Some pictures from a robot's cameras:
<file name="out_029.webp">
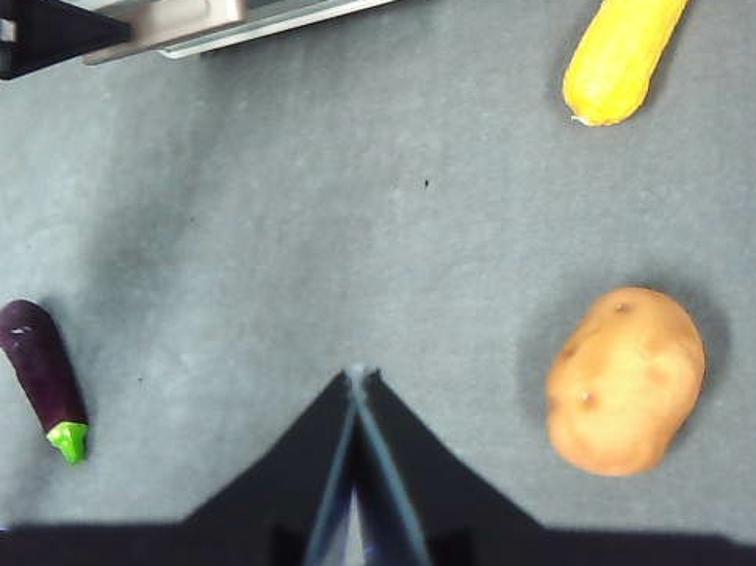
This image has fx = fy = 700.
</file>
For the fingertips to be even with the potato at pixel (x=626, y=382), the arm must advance 16.3 cm.
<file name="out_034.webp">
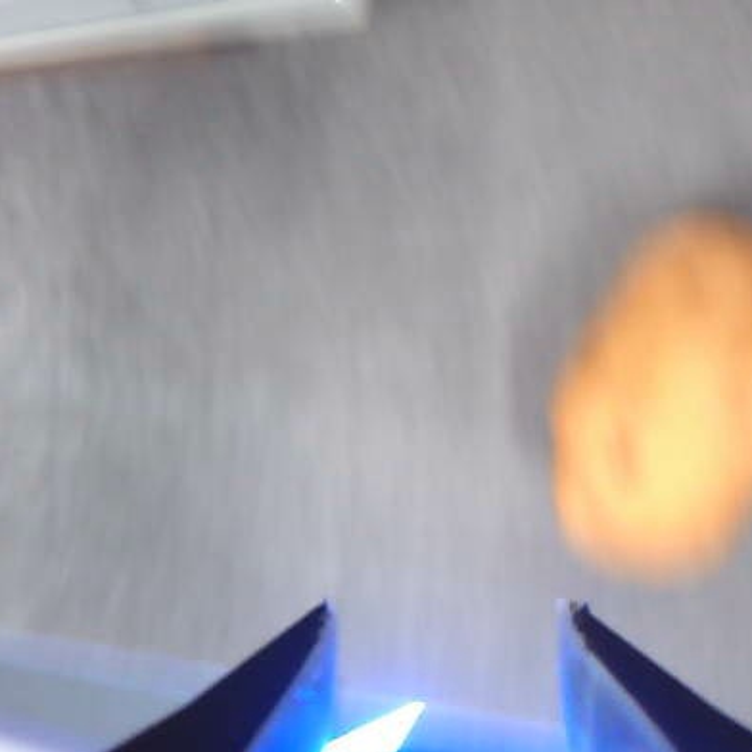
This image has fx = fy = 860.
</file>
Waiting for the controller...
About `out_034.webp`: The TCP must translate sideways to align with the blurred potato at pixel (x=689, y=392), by 6.1 cm to the right.
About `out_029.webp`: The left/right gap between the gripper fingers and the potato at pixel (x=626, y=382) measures 12.1 cm to the right.
